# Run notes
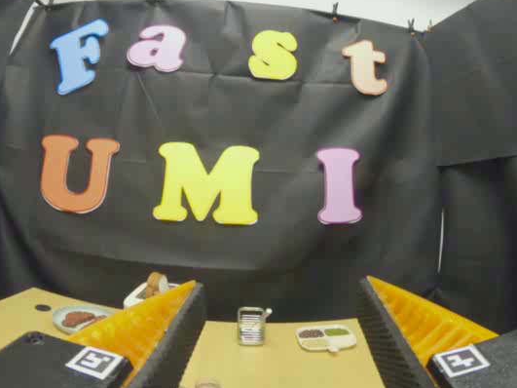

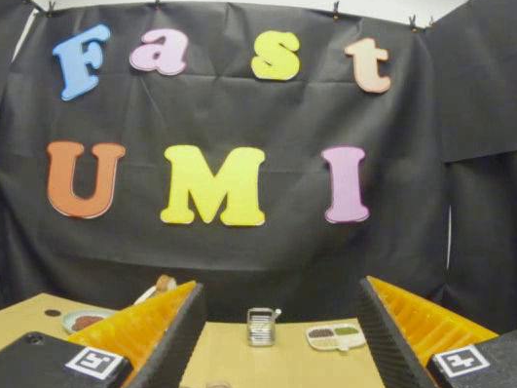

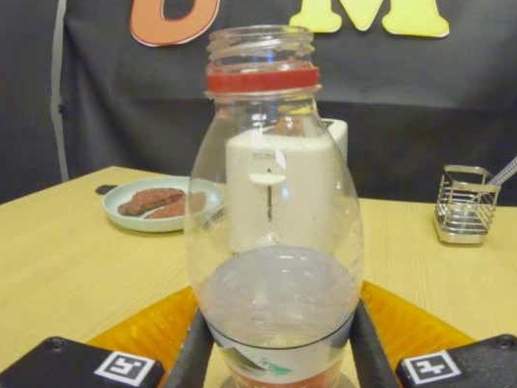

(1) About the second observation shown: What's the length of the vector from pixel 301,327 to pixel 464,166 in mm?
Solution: roughly 839mm
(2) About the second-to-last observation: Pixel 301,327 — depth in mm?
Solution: roughly 849mm
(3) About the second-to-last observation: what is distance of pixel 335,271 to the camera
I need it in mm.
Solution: roughly 1025mm
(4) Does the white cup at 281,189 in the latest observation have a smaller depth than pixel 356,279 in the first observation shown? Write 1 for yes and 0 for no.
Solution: 1
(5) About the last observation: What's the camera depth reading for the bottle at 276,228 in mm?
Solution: roughly 91mm
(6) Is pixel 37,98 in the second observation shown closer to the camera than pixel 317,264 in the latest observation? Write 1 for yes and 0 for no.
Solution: 0
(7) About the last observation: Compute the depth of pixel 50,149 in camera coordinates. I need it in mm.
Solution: roughly 870mm
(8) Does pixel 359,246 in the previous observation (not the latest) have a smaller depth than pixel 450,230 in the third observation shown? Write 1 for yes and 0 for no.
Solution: 0
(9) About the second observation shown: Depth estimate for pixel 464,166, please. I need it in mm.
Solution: roughly 979mm
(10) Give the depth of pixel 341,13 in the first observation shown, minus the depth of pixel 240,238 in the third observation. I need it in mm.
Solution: 1143mm
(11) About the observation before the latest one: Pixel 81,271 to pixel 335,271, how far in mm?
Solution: roughly 883mm
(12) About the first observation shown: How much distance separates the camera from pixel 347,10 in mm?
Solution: roughly 1244mm
